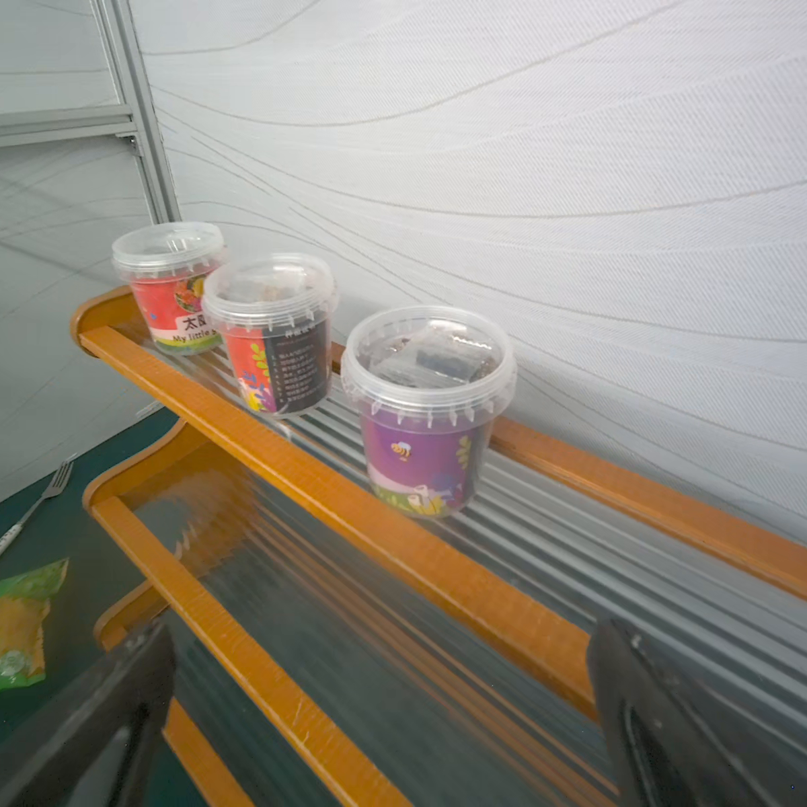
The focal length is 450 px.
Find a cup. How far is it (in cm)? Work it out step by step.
Location: (428, 362)
Opposite edges: (378, 497), (454, 309)
Size in pixels = √((454 − 378)² + (497 − 309)²) = 203 px
Real size ≈ 8.7 cm
Depth = focal length × real size ÷ size in pixels = 450 × 8.7 ÷ 203 = 19.3 cm
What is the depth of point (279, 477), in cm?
21.4
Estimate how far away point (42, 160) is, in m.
0.562
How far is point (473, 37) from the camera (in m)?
0.385
